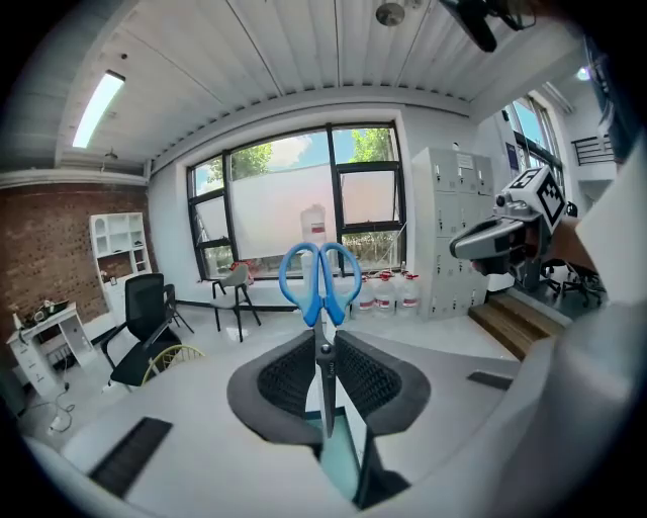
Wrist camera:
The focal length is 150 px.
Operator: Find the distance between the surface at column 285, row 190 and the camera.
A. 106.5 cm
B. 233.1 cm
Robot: B
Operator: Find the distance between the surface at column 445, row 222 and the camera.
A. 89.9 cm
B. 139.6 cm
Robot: B
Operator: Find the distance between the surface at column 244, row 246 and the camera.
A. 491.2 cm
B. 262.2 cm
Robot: B
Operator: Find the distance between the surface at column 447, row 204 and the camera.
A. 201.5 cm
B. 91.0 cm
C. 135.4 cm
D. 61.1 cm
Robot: C
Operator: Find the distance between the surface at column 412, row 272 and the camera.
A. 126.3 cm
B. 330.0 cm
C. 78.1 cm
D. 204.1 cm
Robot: D
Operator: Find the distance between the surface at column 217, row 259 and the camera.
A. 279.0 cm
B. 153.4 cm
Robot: A
